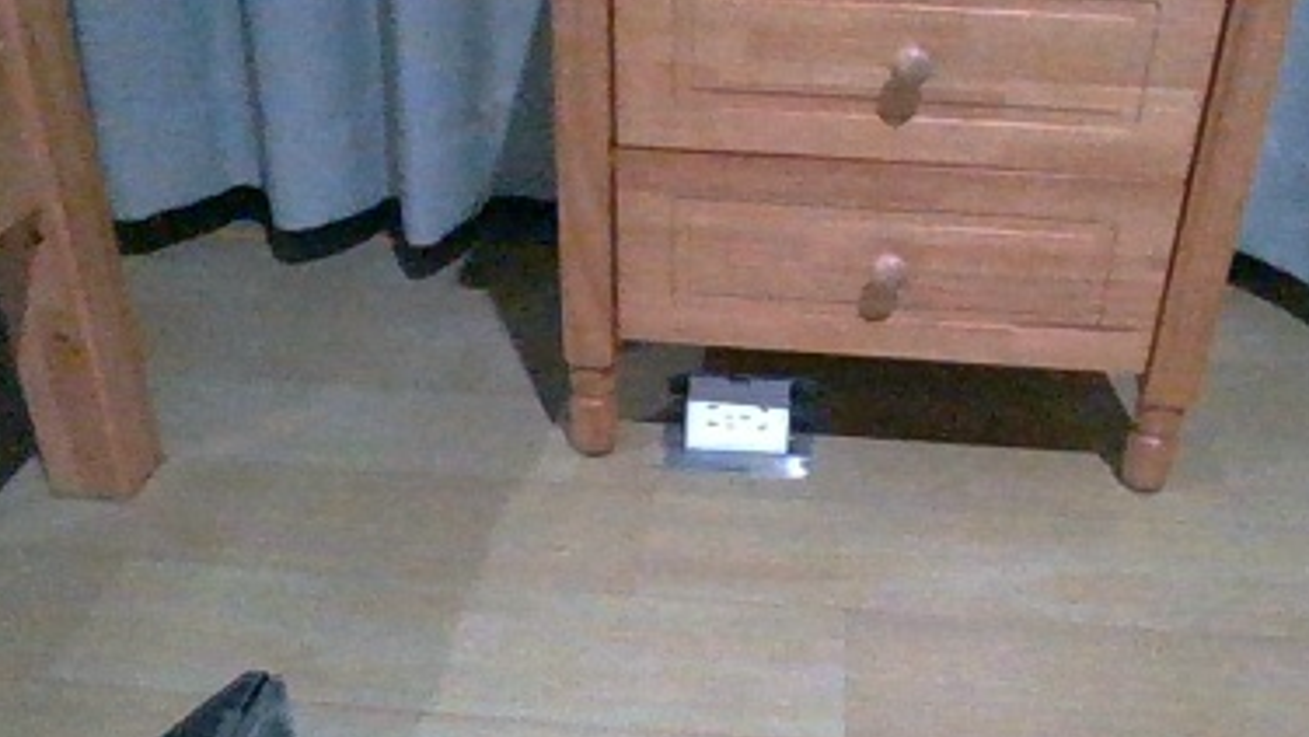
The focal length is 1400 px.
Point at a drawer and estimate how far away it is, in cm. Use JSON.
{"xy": [769, 40], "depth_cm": 87.1}
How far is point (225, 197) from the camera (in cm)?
146.4
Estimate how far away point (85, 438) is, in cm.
96.6
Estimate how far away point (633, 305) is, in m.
0.982
